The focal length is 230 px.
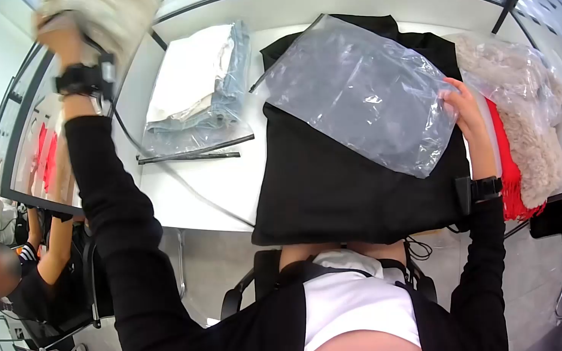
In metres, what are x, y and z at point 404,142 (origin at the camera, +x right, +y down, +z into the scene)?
(0.208, -0.054, 0.352)

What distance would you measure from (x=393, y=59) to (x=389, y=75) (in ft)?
0.125

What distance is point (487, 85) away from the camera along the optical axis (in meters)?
0.306

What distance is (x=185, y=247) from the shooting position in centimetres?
112.8

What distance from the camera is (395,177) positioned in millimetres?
368

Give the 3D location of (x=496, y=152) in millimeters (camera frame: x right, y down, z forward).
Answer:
(450, -45, 329)

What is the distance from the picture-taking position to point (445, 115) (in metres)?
0.324

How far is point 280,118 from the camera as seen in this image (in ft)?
1.398

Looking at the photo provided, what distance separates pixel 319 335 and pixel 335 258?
0.282 meters

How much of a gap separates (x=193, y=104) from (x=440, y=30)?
0.597 m

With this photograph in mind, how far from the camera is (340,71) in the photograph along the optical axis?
0.403m

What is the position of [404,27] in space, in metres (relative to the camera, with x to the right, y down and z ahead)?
(0.297, -0.352, 0.419)

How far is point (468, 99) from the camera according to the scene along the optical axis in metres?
0.293

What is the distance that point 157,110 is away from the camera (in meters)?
0.422

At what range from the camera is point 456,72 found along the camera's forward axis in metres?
0.353

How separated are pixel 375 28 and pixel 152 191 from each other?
24.56 inches
